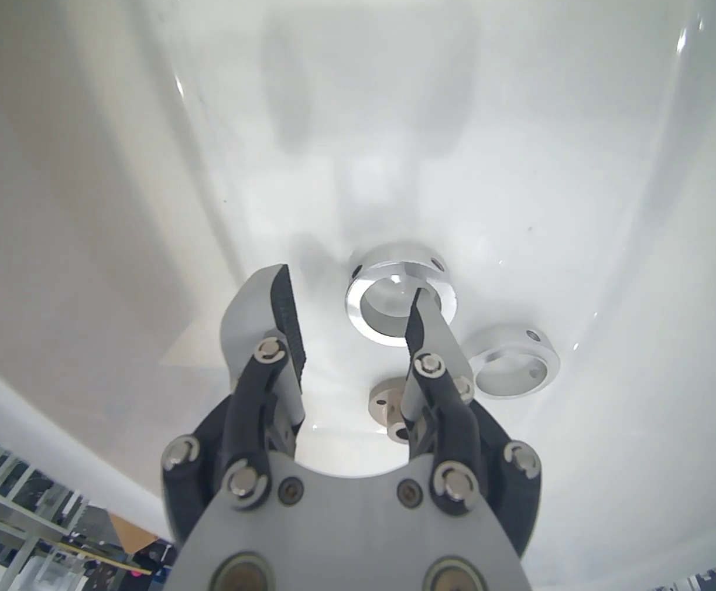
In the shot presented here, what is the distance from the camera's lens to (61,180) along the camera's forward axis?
3.49 inches

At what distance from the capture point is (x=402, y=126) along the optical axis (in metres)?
0.10

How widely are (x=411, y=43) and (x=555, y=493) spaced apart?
387 millimetres

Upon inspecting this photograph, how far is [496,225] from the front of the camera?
0.382ft

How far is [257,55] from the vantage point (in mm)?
90

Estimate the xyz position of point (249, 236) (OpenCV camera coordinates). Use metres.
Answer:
(-0.052, -0.028, 0.132)

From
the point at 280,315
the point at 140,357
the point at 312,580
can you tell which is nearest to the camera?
the point at 312,580

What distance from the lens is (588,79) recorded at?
0.08 metres

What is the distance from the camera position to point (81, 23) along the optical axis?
84mm

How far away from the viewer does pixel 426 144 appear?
0.10 metres

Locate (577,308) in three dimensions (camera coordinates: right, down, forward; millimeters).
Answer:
(107, 7, 136)

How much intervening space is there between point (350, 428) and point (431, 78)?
9.08 inches

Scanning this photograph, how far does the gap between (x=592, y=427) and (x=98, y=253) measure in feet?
1.00

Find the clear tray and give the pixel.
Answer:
(511, 129)

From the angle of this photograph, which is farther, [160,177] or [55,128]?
[160,177]

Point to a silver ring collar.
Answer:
[373, 276]

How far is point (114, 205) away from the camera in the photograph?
10.9cm

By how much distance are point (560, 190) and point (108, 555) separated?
462.4 centimetres

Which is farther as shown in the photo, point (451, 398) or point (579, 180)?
point (579, 180)
